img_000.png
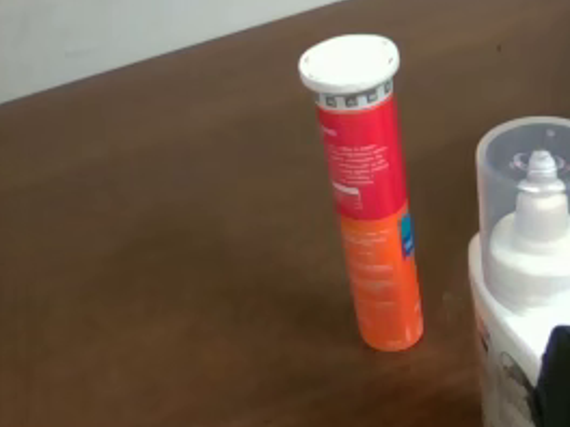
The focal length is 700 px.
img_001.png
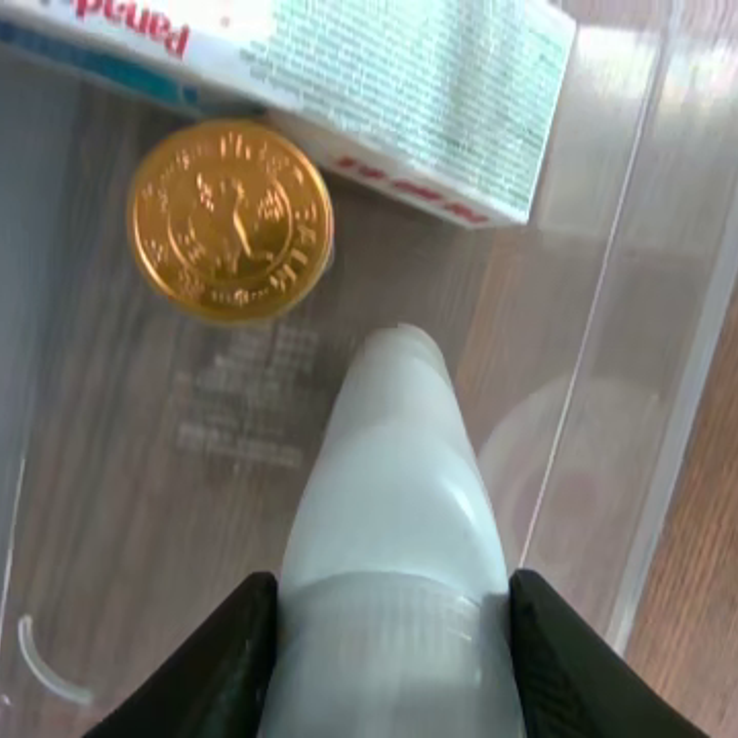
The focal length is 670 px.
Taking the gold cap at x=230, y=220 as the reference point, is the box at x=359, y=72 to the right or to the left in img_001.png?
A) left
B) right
B
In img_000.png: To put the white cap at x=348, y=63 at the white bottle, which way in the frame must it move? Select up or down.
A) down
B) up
A
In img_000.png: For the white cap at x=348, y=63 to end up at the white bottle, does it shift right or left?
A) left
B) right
B
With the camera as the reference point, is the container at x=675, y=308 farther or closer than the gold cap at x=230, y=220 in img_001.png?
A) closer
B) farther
B
